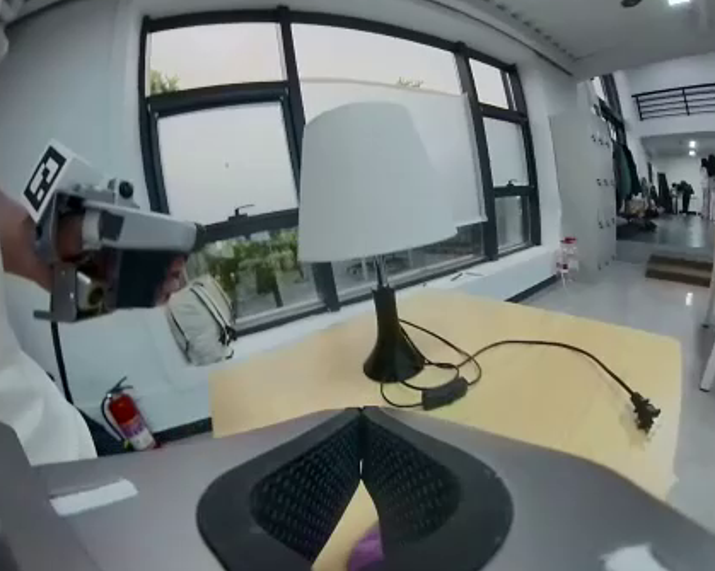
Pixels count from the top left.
larger camera distance the spot at pixel (311, 92) or the spot at pixel (540, 207): The spot at pixel (540, 207)
lamp position in the image: (374, 191)
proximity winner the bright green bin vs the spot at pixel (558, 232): Not in frame
lens-to-spot at pixel (171, 382) distance: 1.13 m
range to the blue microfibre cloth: No blue microfibre cloth visible
